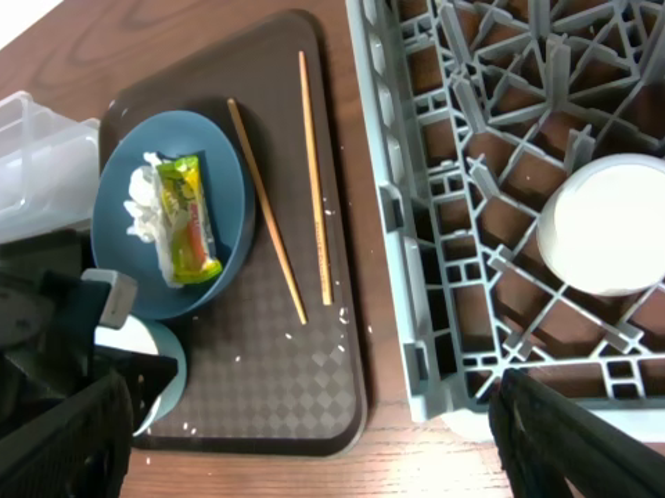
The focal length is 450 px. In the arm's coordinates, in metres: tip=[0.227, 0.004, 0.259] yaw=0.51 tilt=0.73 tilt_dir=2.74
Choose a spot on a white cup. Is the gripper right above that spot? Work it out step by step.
White cup: at (621, 216)
Going straight down, the gripper lands at: (480, 336)
Gap right in the picture ≈ 0.078 m
Gap up in the picture ≈ 0.065 m
Picture right, in the arm's axes = (cos(yaw), sin(yaw)) = (cos(0.51), sin(0.51)) = (0.873, 0.488)
Picture up, in the arm's axes = (-sin(yaw), cos(yaw)) = (-0.488, 0.873)
Move = gap right × picture right + gap up × picture up = 0.078 × (0.873, 0.488) + 0.065 × (-0.488, 0.873) = (0.036, 0.095) m
Goal = tip + move = (0.227, 0.004) + (0.036, 0.095) = (0.263, 0.099) m
Distance to move = √(0.036² + 0.095²) = 0.102 m
Lined up (within 0.02 m)? 0.102 ≥ 0.02, so no
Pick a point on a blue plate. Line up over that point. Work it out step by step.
Blue plate: at (178, 133)
Going straight down, the gripper lands at: (480, 336)
Gap right in the picture ≈ -0.278 m
Gap up in the picture ≈ 0.193 m
Picture right, in the arm's axes = (cos(yaw), sin(yaw)) = (cos(0.51), sin(0.51)) = (0.873, 0.488)
Picture up, in the arm's axes = (-sin(yaw), cos(yaw)) = (-0.488, 0.873)
Move = gap right × picture right + gap up × picture up = -0.278 × (0.873, 0.488) + 0.193 × (-0.488, 0.873) = (-0.337, 0.033) m
Goal = tip + move = (0.227, 0.004) + (-0.337, 0.033) = (-0.110, 0.037) m
Distance to move = √((-0.337)² + 0.033²) = 0.339 m
Lined up already (within 0.02 m)? 0.339 ≥ 0.02, so no
